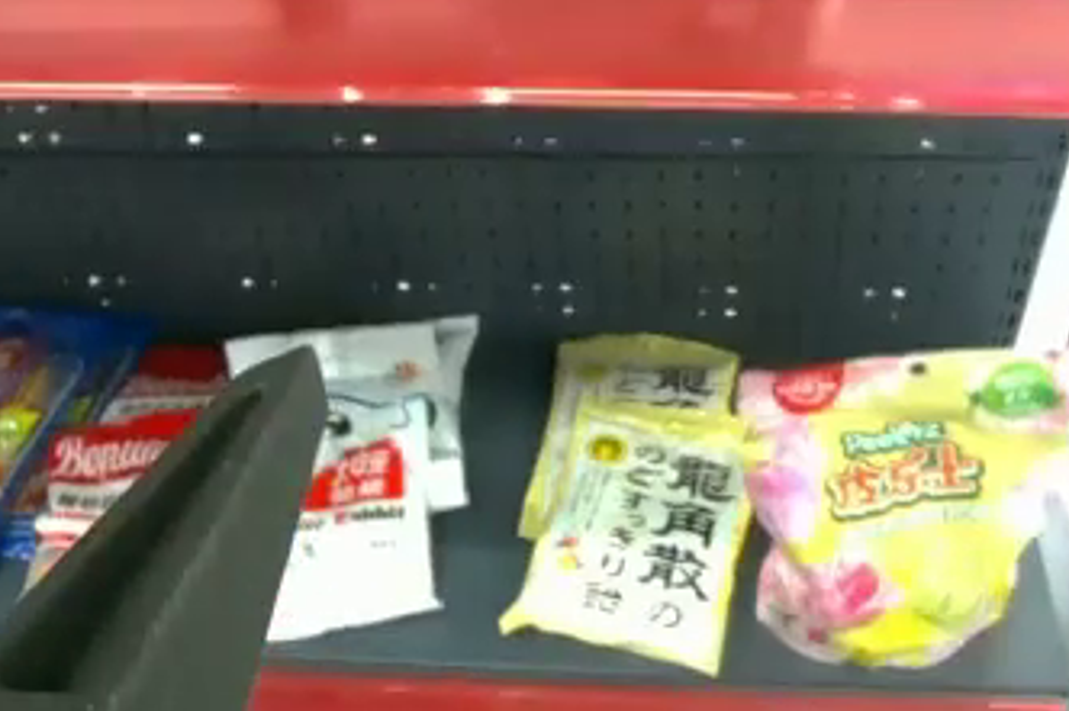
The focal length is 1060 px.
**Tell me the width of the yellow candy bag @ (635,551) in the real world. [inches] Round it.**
Approximately 5 in

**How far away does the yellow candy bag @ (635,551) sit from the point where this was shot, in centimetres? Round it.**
Approximately 66 cm

